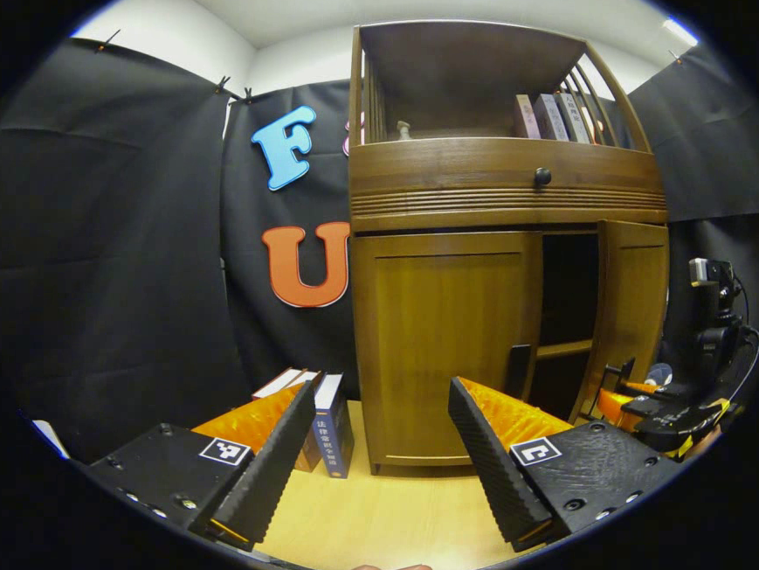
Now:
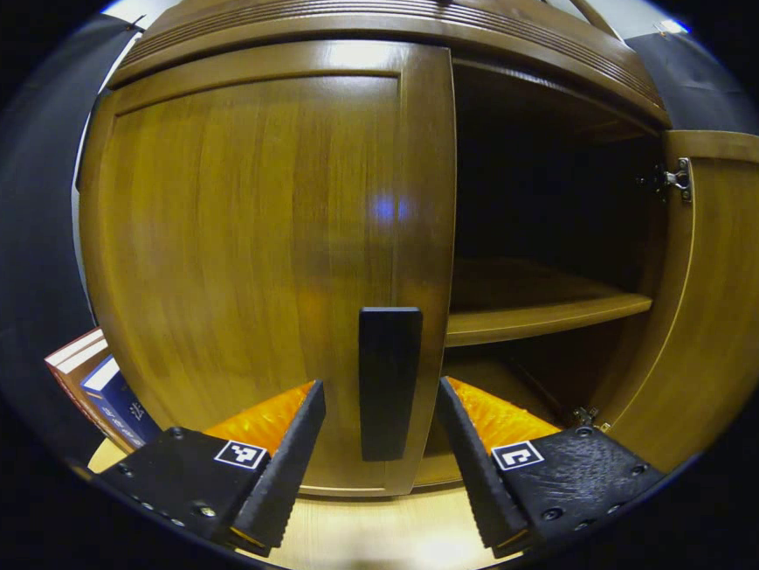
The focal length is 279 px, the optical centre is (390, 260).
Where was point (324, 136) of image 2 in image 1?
[503, 283]
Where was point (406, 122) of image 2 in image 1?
[532, 275]
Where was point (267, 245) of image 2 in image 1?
[481, 323]
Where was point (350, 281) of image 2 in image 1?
[511, 334]
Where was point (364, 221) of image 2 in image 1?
[517, 313]
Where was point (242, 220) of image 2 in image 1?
[472, 314]
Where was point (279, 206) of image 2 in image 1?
[487, 309]
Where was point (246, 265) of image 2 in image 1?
[471, 330]
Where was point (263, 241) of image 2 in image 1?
[480, 321]
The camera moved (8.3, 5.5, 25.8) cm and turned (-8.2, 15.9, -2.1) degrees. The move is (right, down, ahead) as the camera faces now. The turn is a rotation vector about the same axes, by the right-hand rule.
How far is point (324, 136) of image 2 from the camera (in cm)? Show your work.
Same point in image 1: (503, 283)
Lens distortion: too large to triangulate
Depth by eye ≈ 12.5 cm
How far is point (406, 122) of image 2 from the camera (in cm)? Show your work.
Same point in image 1: (532, 275)
Lens distortion: too large to triangulate
Depth by eye ≈ 12.6 cm
